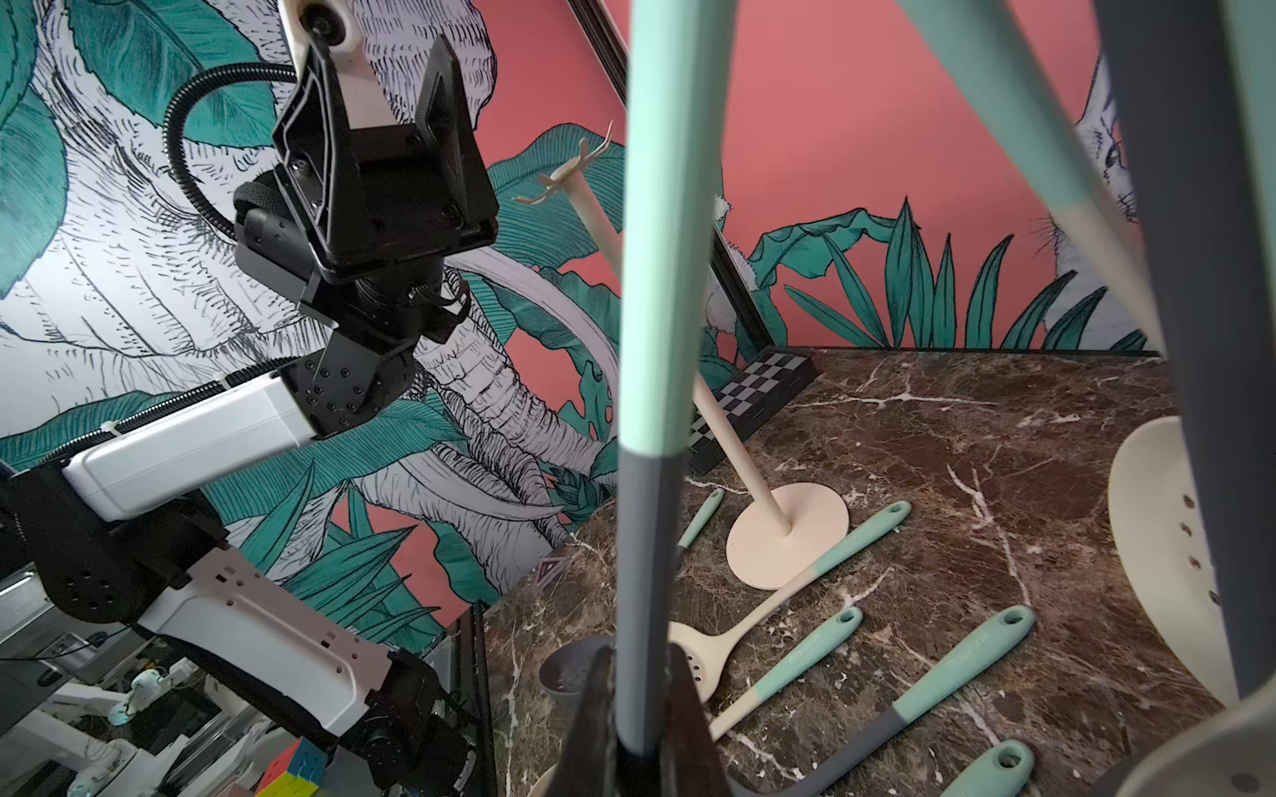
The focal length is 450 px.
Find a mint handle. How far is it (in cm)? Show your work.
Position in the image: (1007, 626)
Opposite edges: (899, 714), (1031, 609)
Size in pixels = sqrt((1031 - 899)**2 + (714 - 609)**2) = 169 px
Actual size ~ 11.2 cm
Depth = focal length * actual size / size in pixels = 450 * 11.2 / 169 = 29.8 cm
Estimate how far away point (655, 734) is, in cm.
6.7
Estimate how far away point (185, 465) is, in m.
0.34
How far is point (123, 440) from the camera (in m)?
0.33
